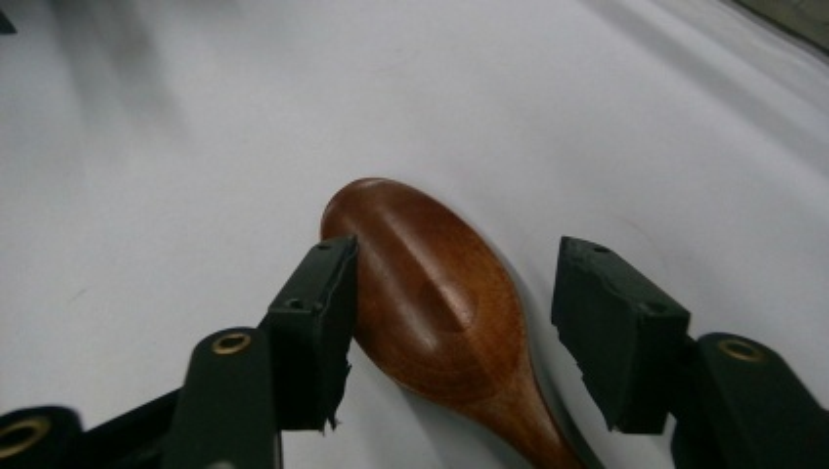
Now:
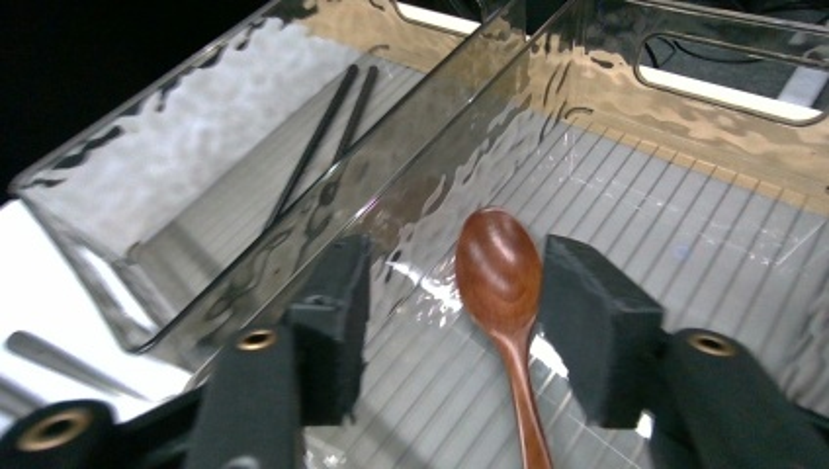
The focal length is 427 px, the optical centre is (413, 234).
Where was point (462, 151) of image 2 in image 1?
out of view
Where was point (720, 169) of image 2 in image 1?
out of view
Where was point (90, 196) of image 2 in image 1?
out of view
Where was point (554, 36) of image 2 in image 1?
out of view
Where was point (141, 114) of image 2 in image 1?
out of view
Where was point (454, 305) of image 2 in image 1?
out of view
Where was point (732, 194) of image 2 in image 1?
out of view
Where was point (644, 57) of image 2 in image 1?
out of view
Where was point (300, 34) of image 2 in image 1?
out of view
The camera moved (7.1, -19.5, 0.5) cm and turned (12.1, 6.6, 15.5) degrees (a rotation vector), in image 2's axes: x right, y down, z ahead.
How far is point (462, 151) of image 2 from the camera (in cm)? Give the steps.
In image 1: out of view, so can't triangulate
Depth ≈ 20.1 cm
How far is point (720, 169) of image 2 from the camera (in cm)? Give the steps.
In image 1: out of view, so can't triangulate
Depth ≈ 22.3 cm
